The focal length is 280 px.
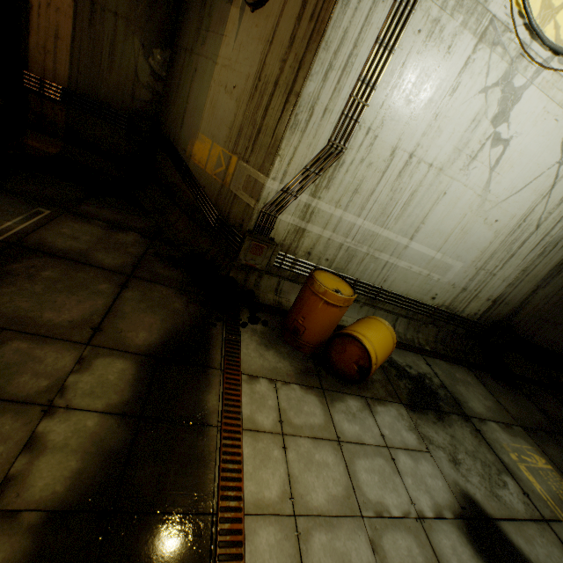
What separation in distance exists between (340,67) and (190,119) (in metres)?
3.36

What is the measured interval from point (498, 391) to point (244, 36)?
8.72m

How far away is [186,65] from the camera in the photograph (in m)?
5.81

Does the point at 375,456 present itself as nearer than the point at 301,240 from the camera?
Yes

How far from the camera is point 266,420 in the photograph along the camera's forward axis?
322 cm

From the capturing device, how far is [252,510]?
2.43 metres

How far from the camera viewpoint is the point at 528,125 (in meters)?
4.63

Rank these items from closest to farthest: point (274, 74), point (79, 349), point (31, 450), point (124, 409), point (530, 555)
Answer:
point (31, 450) → point (124, 409) → point (79, 349) → point (530, 555) → point (274, 74)

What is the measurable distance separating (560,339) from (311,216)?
322 inches

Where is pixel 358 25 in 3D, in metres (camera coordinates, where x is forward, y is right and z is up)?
(3.67, 1.00, 3.34)

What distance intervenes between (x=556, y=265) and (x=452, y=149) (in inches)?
163

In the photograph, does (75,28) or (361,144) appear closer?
(361,144)

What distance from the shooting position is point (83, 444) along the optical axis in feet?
7.61

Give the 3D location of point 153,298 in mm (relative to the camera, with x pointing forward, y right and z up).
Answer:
(4137, -1881, -252)

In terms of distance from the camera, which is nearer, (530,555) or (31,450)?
(31,450)

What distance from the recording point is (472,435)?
460 centimetres

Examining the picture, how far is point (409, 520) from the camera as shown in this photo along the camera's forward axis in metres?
2.95

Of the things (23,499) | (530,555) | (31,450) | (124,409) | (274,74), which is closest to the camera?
(23,499)

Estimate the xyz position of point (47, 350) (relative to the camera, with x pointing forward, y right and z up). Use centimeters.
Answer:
(285, -236, -70)

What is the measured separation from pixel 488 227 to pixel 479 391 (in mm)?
3434

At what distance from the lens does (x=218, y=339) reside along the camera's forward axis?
400cm

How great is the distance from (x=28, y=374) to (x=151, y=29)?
7.04m

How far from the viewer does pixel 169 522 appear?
214 centimetres
